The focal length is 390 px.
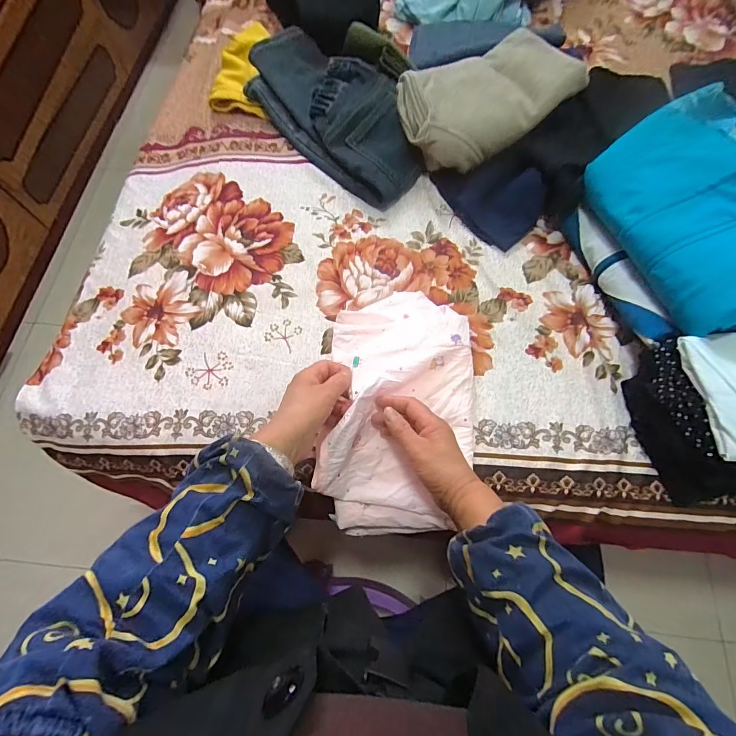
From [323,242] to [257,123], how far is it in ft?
0.953

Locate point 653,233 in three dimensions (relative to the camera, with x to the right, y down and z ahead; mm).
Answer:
(349, -165, 472)

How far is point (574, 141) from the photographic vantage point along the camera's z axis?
0.629 metres

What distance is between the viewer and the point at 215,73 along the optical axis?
72.5 centimetres

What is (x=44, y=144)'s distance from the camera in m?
1.074

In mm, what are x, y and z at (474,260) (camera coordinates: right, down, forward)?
(162, -163, 586)

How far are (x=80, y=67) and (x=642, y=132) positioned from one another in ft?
5.038

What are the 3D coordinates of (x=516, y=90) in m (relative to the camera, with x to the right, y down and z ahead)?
(0.228, -0.426, 0.592)

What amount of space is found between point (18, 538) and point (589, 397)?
4.215ft

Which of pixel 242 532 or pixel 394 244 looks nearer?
pixel 242 532

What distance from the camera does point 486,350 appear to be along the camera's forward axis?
1.738 feet

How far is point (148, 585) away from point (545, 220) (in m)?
0.663

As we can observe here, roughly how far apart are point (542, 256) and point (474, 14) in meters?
0.563

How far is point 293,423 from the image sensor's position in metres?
0.372

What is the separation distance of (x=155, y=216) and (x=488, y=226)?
53.9 centimetres

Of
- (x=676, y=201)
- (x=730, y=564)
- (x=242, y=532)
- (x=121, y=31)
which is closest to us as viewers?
(x=242, y=532)

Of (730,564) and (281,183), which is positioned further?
(730,564)

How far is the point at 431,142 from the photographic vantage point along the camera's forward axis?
0.591 metres

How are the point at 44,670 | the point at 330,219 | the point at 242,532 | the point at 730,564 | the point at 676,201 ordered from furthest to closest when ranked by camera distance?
the point at 730,564
the point at 330,219
the point at 676,201
the point at 242,532
the point at 44,670

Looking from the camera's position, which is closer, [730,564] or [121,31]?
[730,564]

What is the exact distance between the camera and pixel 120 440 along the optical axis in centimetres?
49.1

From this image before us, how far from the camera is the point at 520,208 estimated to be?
606 millimetres

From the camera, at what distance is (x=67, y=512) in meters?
1.011
